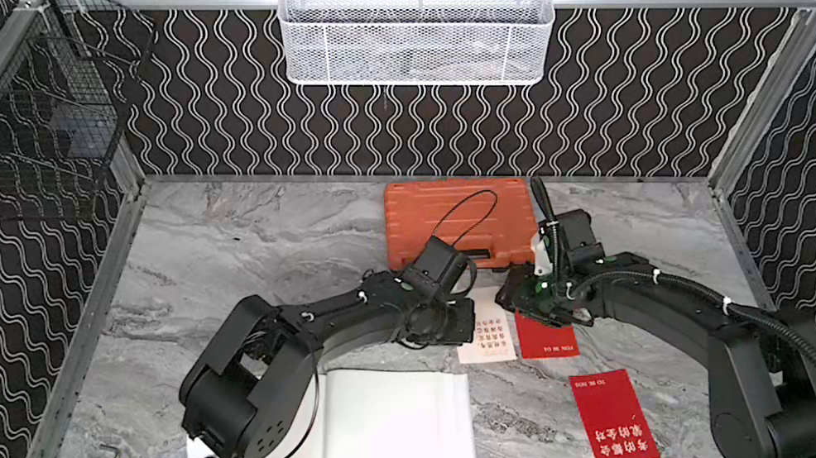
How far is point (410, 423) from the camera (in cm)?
90.6
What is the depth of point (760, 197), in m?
1.152
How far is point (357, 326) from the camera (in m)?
0.634
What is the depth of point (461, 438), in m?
0.900
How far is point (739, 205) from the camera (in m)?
1.247
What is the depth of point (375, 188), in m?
1.224
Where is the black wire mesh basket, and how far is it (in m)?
(63, 95), 1.050 m
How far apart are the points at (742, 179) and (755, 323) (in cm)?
79.4
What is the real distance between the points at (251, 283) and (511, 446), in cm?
51.6
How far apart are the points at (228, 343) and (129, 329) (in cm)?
54.2
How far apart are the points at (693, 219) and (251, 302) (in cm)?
93.7
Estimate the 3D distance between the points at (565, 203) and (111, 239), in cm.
88.5
